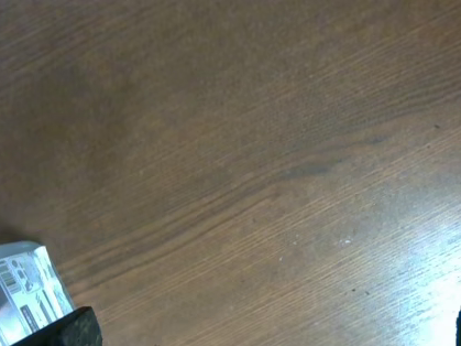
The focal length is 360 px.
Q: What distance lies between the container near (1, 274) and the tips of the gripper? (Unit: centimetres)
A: 20.1
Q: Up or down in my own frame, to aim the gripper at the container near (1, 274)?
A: down
